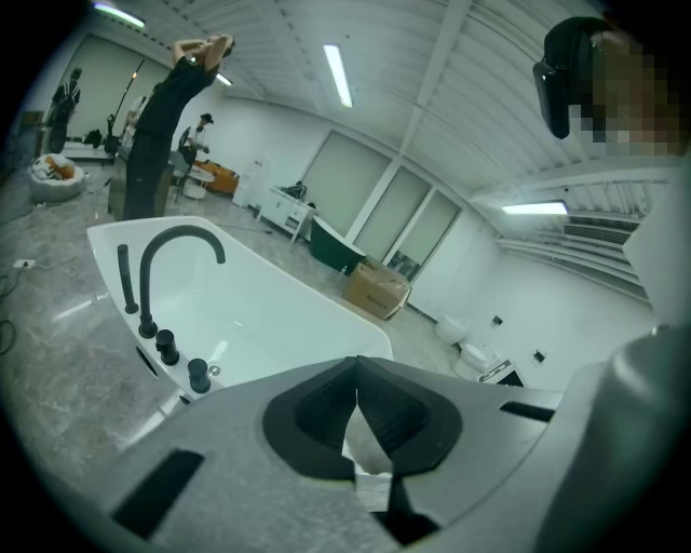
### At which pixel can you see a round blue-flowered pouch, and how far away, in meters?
not visible

